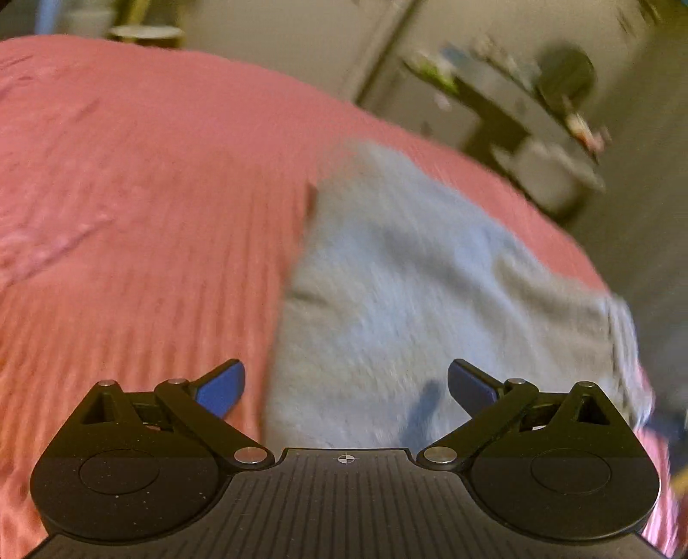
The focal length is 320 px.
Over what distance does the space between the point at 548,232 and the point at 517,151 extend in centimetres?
104.9

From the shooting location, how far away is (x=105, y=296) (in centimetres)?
15.8

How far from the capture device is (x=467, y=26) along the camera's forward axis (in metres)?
1.166

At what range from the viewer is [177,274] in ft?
0.625

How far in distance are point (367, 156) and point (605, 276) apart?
1.530 metres

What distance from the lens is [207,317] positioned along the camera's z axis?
0.184 metres

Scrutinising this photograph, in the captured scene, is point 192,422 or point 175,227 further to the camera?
point 175,227

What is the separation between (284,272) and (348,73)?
172.1 cm

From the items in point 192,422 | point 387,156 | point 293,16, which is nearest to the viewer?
point 192,422

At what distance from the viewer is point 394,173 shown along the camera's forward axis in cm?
24.4

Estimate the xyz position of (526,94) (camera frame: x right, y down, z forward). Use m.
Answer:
(0.840, -0.899, 1.132)

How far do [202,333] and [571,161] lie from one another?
1.545 m

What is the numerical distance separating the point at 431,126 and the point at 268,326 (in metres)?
1.431

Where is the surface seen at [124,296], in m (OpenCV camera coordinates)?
(-0.138, 0.006, 0.165)

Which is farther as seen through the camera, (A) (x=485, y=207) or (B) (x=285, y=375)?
(A) (x=485, y=207)

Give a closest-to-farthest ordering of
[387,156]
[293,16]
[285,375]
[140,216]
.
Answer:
[285,375]
[140,216]
[387,156]
[293,16]

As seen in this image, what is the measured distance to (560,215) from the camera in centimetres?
141.0

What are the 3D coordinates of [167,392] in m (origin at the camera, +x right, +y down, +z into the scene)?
(-0.055, 0.032, 0.084)

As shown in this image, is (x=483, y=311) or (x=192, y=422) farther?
(x=483, y=311)

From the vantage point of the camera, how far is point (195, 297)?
18.8cm

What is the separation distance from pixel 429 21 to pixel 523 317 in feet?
5.543

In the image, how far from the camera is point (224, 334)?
0.597ft

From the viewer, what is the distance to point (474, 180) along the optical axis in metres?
0.531
